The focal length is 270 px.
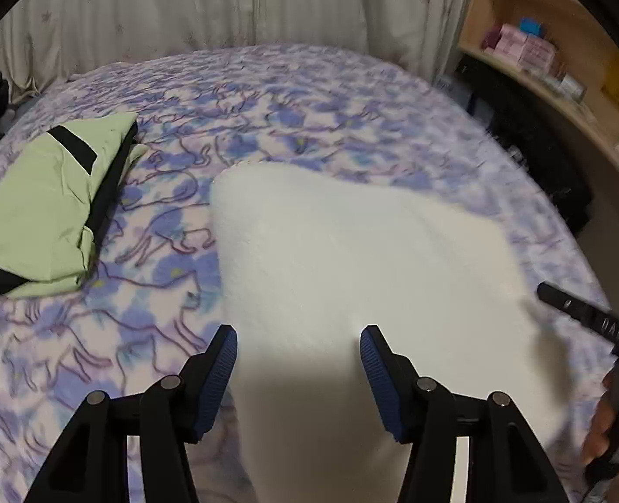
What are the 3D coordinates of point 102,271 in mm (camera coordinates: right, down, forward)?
(-207, 18, 210)

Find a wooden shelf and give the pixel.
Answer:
[558,56]

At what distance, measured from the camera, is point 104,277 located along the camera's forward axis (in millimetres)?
207

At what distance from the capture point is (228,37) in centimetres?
82.6

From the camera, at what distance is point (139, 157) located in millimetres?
316

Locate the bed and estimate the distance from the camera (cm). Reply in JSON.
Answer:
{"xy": [296, 99], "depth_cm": 47.4}

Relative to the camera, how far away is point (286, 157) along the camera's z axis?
1.137 feet

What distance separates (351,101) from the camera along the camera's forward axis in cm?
50.9

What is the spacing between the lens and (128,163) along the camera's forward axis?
0.289 meters

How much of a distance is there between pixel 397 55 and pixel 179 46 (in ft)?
3.054

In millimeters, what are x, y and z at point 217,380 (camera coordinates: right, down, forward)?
(-30, 43, 78)

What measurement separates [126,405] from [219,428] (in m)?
0.125

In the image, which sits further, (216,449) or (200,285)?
(200,285)

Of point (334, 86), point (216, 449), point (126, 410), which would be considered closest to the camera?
point (126, 410)

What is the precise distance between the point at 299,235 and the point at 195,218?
5.91 inches

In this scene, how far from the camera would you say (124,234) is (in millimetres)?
242

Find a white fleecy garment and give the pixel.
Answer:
(362, 265)

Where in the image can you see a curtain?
(209, 8)

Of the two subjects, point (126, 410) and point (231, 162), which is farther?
point (231, 162)

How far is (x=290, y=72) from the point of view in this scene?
585 mm

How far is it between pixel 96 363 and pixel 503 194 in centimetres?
63.9
